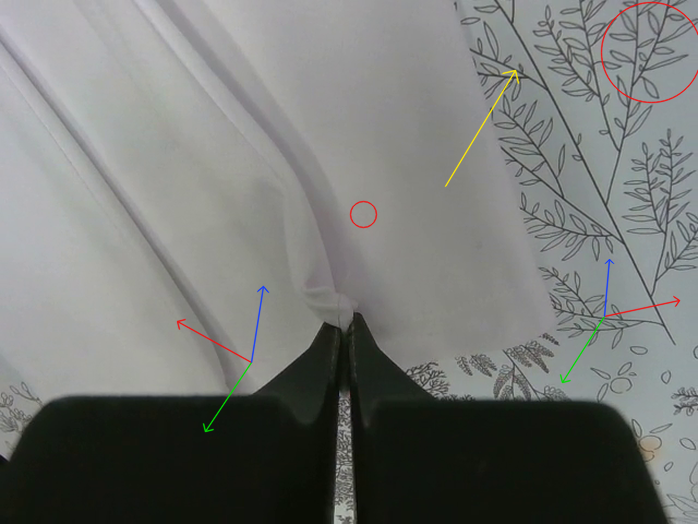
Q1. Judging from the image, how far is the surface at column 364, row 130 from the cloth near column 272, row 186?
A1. About 1.4 inches

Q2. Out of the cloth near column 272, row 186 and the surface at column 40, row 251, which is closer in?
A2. The cloth near column 272, row 186

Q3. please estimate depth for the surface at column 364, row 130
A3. About 5.2 inches

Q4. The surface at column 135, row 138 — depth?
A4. About 5.6 inches

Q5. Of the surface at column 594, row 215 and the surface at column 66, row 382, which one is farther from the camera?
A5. The surface at column 66, row 382

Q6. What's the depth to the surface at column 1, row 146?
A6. About 5.9 inches

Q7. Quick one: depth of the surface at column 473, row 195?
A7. About 5.4 inches

